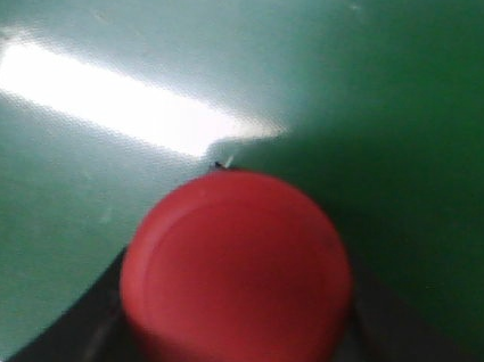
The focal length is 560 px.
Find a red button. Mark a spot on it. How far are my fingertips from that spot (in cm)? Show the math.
Where the fingertips would meet: pixel (245, 285), depth ≈ 11.7 cm
Red button: pixel (236, 278), depth ≈ 8.4 cm
Forward = object depth - fingertip depth = 8.4 - 11.7 = -3.3 cm
Right of the fingertips ≈ -0.2 cm
Down from the fingertips ≈ -1.0 cm
Total distance = √(forward² + right² + down²) = √((-3.3)² + (-0.2)² + (-1.0)²) = 3.5 cm
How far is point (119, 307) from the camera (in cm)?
8.7
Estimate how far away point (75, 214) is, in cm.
17.2
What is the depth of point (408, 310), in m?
0.086
